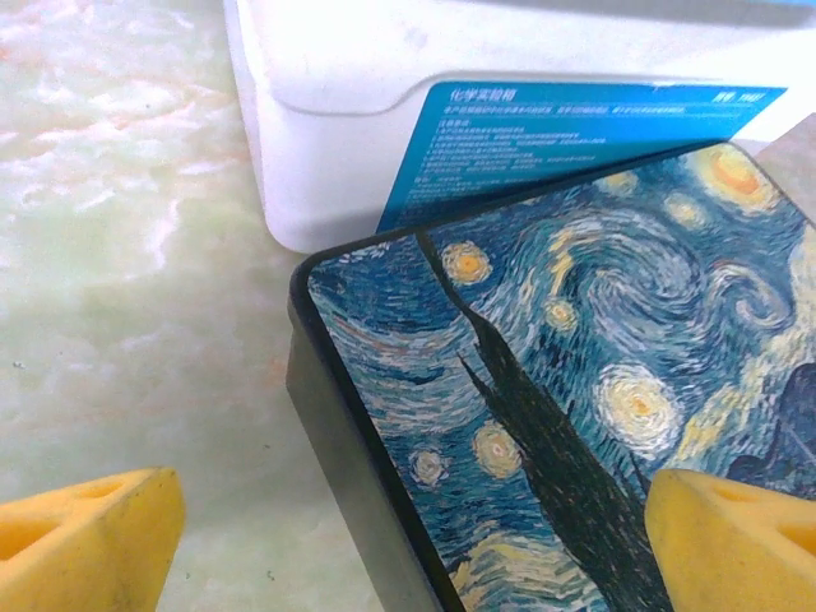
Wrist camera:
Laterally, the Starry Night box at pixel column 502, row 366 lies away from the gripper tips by one inch to the right.
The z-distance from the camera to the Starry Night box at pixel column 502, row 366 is six inches.
